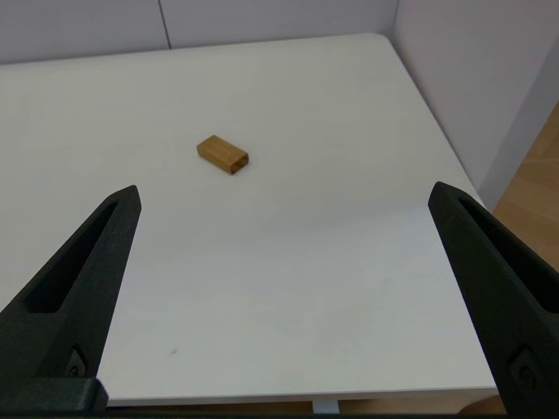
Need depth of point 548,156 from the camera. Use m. Approx. 1.667 m
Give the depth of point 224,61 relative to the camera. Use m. Approx. 0.586 m
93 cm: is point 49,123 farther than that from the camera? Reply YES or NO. NO
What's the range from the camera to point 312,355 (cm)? Approx. 27.9 cm
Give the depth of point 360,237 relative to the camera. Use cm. Approx. 35.1 cm
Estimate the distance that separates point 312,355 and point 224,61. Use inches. Approx. 18.6 in
